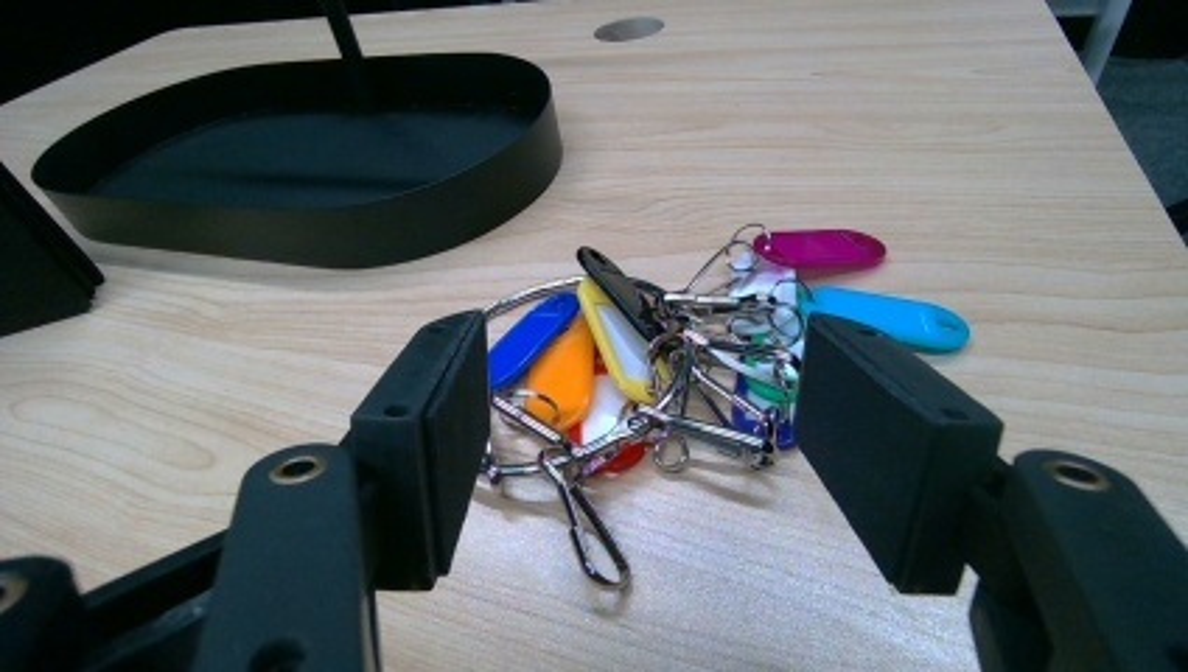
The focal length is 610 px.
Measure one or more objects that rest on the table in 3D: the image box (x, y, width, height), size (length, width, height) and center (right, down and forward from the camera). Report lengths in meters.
- black plastic object: [793, 314, 210, 280]; [0.048, 0.016, 0.064]; [0.050, 0.028, 0.114] m

